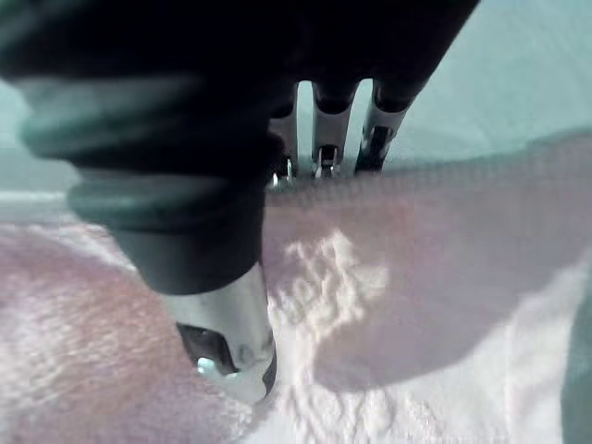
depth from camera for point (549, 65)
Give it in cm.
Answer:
17.1
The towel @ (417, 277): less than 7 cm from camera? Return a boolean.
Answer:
false
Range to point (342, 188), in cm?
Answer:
13.0
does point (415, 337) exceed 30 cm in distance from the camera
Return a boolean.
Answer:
false
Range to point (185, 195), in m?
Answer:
0.051
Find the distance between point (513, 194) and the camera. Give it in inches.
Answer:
6.0
